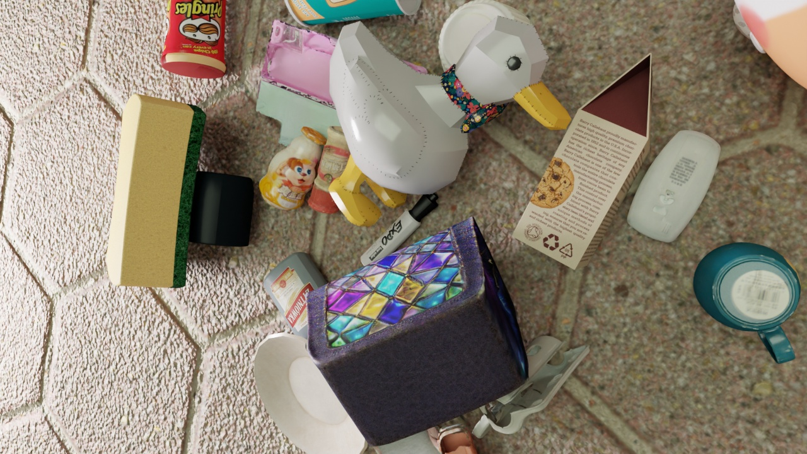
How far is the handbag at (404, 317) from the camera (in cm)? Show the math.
Opposite edges: (324, 378), (509, 295)
Actual span ~ 21.4 cm
Apparent span = sqrt((509 - 324)**2 + (378 - 295)**2) = 203 px
Focal length ~ 580 px
Depth = focal length * actual span / apparent span = 580 * 21.4 / 203 = 61.1 cm
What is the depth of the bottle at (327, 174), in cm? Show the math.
Opposite edges: (338, 126), (321, 213)
Actual span ~ 11.1 cm
Apparent span = sqrt((338 - 321)**2 + (213 - 126)**2) = 89 px
Depth = focal length * actual span / apparent span = 580 * 11.1 / 89 = 72.3 cm
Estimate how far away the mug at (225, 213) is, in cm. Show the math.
Opposite edges: (226, 174), (217, 245)
Actual span ~ 10.0 cm
Apparent span = sqrt((226 - 217)**2 + (245 - 174)**2) = 72 px
Depth = focal length * actual span / apparent span = 580 * 10.0 / 72 = 80.6 cm
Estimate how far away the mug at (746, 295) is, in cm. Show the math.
Opposite edges: (777, 252), (777, 362)
Actual span ~ 10.1 cm
Apparent span = 362 - 252 = 110 px
Depth = focal length * actual span / apparent span = 580 * 10.1 / 110 = 53.3 cm
